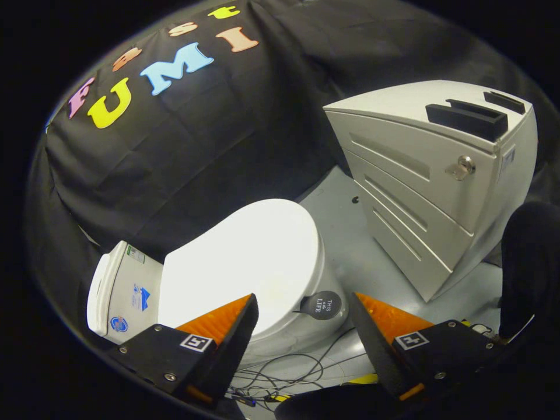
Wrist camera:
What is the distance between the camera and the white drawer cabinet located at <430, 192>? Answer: ~19.1cm
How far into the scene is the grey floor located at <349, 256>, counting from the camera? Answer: ~65.8cm
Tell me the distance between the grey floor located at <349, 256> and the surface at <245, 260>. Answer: ~46.8cm
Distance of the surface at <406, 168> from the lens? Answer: ~21.9cm
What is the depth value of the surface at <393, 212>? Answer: ~34.6cm
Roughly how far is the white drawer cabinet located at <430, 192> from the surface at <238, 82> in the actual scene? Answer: ~103.6cm
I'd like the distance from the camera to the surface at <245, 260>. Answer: ~32.9cm
